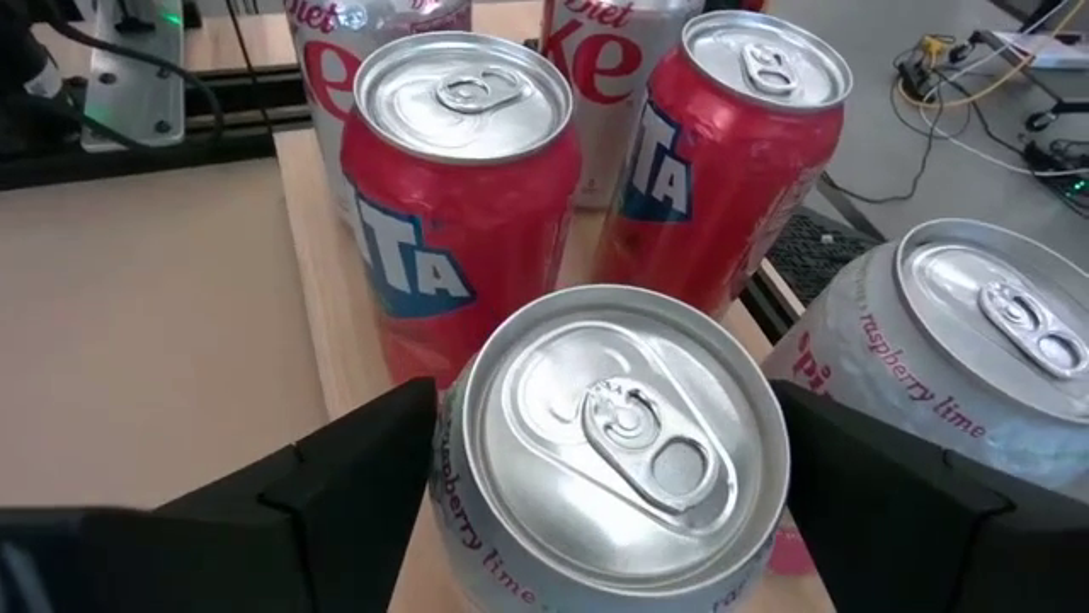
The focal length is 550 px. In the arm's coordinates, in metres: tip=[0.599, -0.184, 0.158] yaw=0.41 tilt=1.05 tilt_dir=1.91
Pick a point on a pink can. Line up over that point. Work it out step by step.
Pink can: pixel (606, 458)
Going straight down, the gripper lands at: (605, 403)
Error right in the image ≈ -0.005 m
Error up in the image ≈ -0.019 m
Image right, in the arm's axes = (cos(yaw), sin(yaw)) = (cos(0.41), sin(0.41)) = (0.917, 0.399)
Image up, in the arm's axes = (-sin(yaw), cos(yaw)) = (-0.399, 0.917)
Move = error right × image right + error up × image up = -0.005 × (0.917, 0.399) + (-0.019) × (-0.399, 0.917) = (0.003, -0.019) m
New position = tip + move = (0.599, -0.184) + (0.003, -0.019) = (0.602, -0.203) m
Length of the move = √(0.003² + (-0.019)²) = 0.019 m
Lined up before the move (within 0.02 m)? 0.019 < 0.02, so yes
